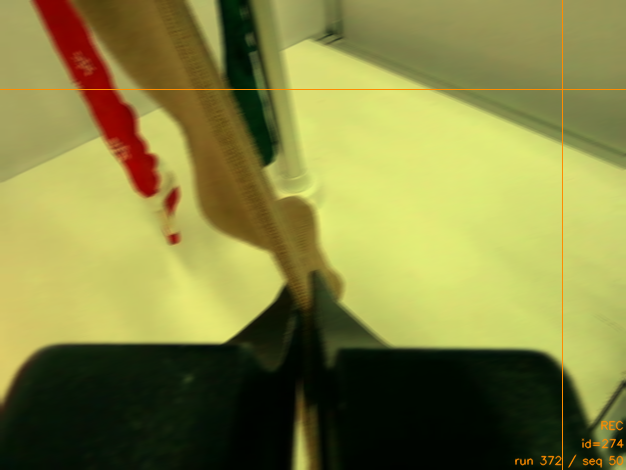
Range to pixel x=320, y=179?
19.3 inches

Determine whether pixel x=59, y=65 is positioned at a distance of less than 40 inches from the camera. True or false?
true

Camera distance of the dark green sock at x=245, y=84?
13.0 inches

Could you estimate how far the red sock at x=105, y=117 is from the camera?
10.7 inches

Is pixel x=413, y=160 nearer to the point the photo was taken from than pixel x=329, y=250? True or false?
false

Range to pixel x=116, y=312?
15.4 inches

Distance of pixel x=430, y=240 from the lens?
16.1 inches

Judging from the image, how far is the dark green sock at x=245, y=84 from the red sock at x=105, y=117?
4.6 inches

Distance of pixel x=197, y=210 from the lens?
18.7 inches

